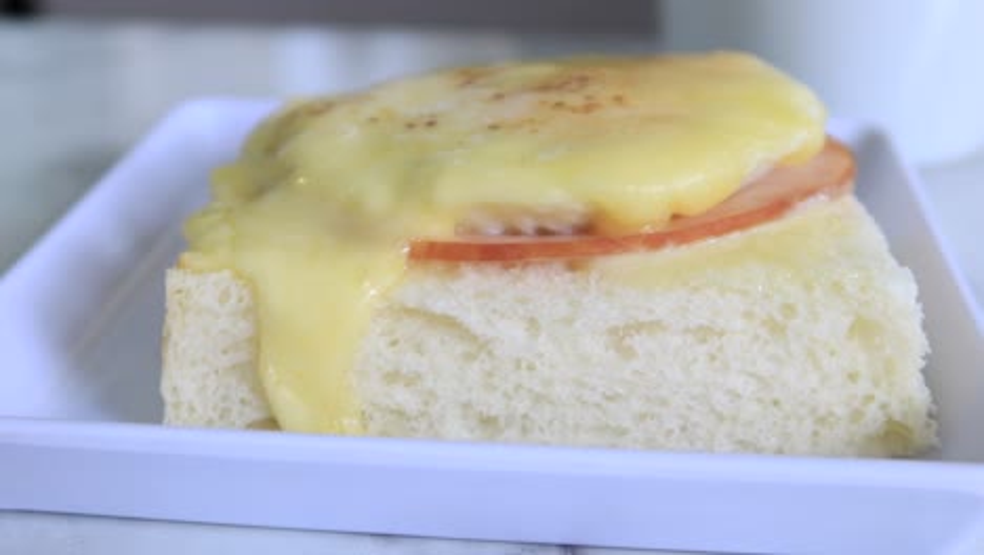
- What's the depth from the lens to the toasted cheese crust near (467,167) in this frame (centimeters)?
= 25.7
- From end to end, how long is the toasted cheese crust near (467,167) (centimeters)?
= 8.5
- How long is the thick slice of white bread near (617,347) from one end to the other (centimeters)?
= 10.1
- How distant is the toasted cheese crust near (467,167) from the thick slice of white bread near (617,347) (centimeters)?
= 3.1
